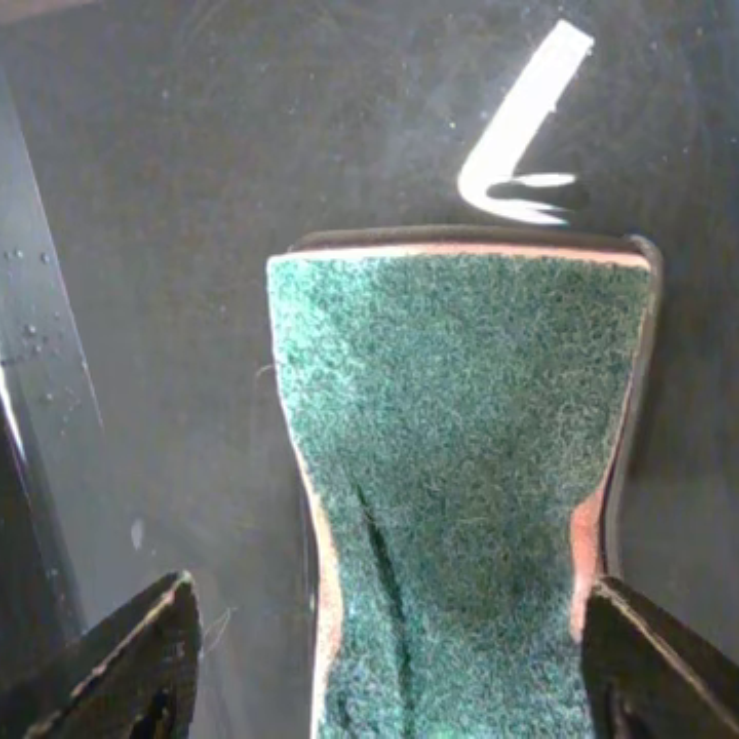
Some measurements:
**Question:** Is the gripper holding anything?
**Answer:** The gripper's jaws are on either side of the green fibrous object, but it isn't clear that they are holding it.

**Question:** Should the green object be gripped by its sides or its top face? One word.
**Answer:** Sides

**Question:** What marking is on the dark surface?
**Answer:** There is a white, hook-shaped mark that looks a bit like an L.

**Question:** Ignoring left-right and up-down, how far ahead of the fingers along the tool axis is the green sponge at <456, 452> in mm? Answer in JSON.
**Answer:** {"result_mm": 11}

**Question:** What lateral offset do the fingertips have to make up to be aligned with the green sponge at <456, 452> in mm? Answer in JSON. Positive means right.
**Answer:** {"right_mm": 10}

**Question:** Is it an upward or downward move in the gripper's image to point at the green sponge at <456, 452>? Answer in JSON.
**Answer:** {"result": "up"}

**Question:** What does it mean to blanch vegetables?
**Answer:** Boil briefly, then cool in ice water

